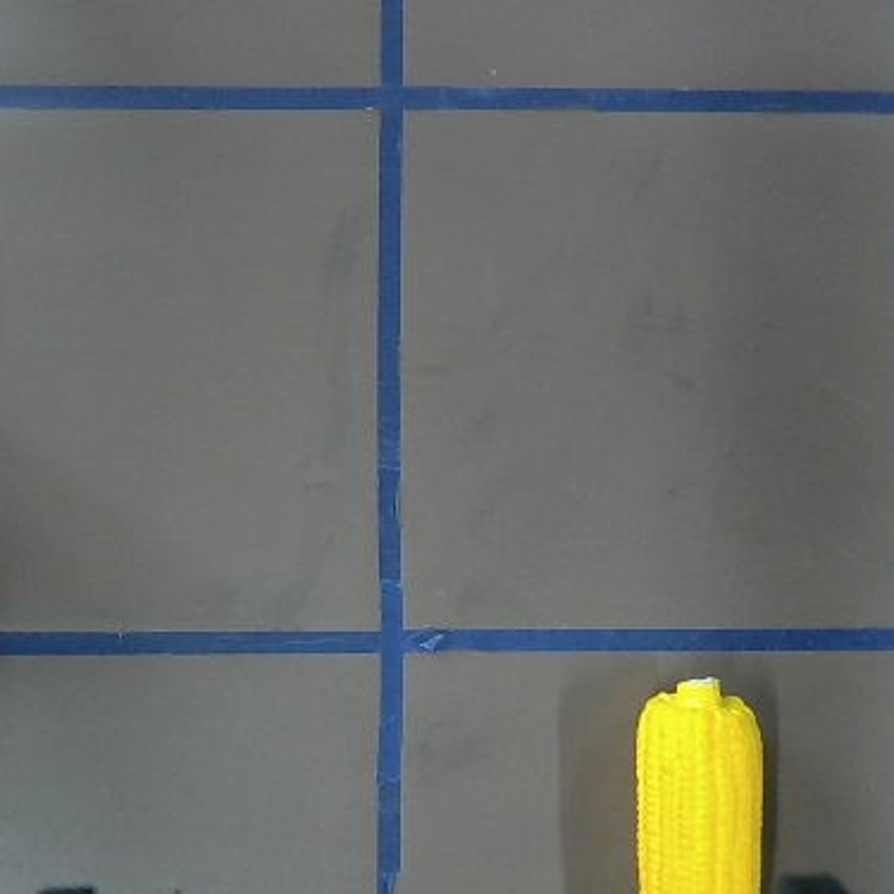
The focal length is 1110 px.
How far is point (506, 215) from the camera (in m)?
0.484
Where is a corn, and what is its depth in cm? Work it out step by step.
Location: (694, 742)
Opposite edges: (640, 878), (759, 878)
Size in pixels = 759 − 640 = 119 px
Actual size ≈ 4.7 cm
Depth = focal length × actual size ÷ size in pixels = 1110 × 4.7 ÷ 119 = 43.8 cm
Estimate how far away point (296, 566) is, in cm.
48.3
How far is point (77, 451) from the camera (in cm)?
48.0
